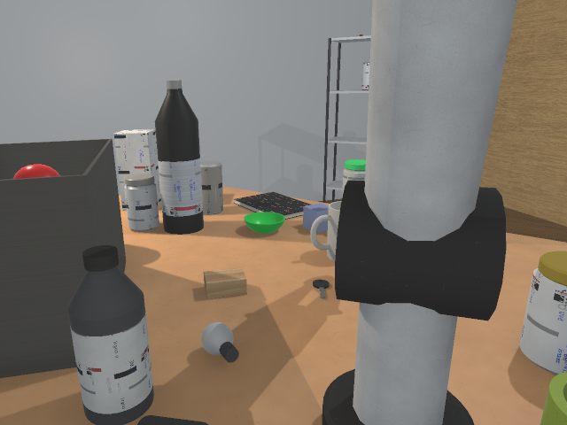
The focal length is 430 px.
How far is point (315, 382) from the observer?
0.455m

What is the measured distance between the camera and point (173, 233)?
0.884m

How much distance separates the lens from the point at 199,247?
2.673 ft

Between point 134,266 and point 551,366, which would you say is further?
point 134,266

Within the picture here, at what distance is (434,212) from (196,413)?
0.970ft

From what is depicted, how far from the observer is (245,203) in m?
1.074

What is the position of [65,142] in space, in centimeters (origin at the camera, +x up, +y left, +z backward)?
(11.4, 35.3, -66.0)

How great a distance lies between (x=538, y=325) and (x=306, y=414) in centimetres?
27.1

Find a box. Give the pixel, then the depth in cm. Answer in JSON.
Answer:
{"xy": [136, 158], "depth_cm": 100.7}

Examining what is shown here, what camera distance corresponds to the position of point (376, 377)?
33.5 centimetres

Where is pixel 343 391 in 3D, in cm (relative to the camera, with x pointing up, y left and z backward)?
(-16.3, -5.4, -39.3)

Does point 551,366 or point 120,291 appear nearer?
point 120,291

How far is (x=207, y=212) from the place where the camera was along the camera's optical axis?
3.307 feet

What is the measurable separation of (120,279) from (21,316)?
0.498 feet

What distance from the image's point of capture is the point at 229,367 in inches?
18.68

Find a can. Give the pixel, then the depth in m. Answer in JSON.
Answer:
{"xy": [212, 187], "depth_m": 0.993}

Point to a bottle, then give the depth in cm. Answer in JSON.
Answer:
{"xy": [111, 341], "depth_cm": 36.1}

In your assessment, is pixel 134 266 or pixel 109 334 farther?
pixel 134 266

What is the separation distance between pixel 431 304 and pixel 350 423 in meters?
0.133

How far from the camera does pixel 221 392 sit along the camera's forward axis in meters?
0.435

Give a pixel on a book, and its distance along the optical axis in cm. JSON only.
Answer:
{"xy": [273, 204], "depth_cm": 106.0}
